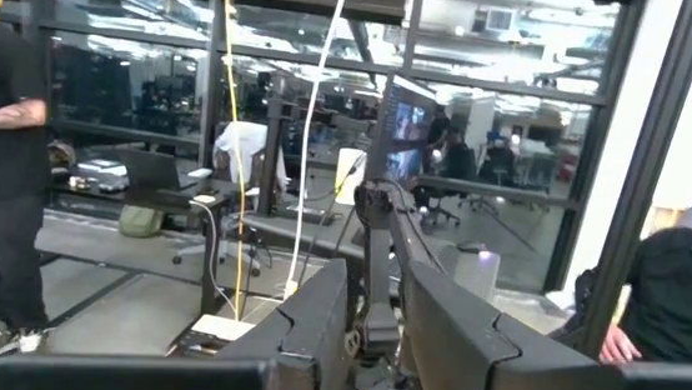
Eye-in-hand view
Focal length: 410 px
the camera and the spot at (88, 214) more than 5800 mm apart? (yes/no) No
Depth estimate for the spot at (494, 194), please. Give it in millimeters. About 3574 mm from the camera.
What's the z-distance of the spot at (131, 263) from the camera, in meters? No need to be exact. About 3.03 m.
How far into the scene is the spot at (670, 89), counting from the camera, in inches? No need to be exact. Looks like 23 in.
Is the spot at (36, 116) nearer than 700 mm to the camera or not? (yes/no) No
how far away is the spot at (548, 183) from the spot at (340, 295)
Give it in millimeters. Approximately 3845 mm.
